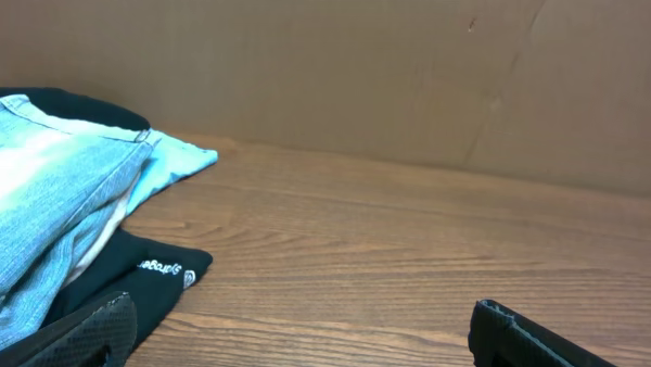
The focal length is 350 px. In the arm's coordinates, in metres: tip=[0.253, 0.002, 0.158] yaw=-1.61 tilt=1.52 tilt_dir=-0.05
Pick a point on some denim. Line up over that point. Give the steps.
Denim: at (49, 168)
Where the gripper would land: below the image
Error right in the image ~ -0.231 m
Error up in the image ~ 0.238 m
Image right, in the arm's axes = (cos(yaw), sin(yaw)) = (cos(-1.61), sin(-1.61)) = (-0.039, -0.999)
Image up, in the arm's axes = (-sin(yaw), cos(yaw)) = (0.999, -0.039)
Move = error right * image right + error up * image up = -0.231 * (-0.039, -0.999) + 0.238 * (0.999, -0.039) = (0.247, 0.221) m
New position = tip + move = (0.253, 0.002) + (0.247, 0.221) = (0.500, 0.223) m
Length of the move = sqrt(0.247**2 + 0.221**2) = 0.331 m
Already lined up (within 0.02 m)? 0.331 >= 0.02, so no
